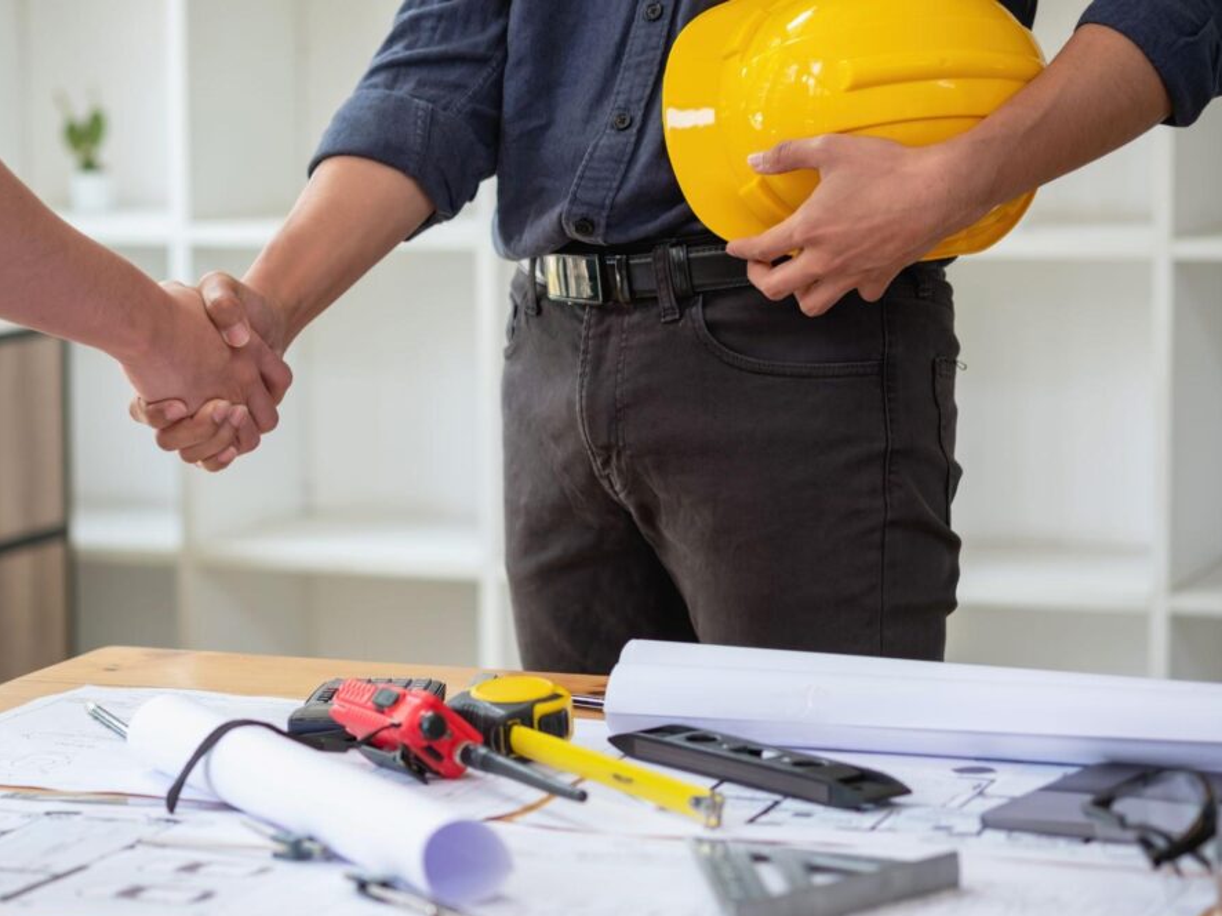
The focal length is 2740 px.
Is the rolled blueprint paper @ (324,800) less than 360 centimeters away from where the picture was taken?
Yes.
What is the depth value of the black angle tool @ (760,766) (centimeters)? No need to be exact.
182 centimeters.
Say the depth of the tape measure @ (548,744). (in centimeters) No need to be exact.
184 centimeters.
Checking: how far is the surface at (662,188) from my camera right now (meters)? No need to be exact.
2.44 meters.
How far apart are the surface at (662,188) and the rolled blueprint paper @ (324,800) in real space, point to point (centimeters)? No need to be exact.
90 centimeters.
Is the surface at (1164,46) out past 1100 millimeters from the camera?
Yes.
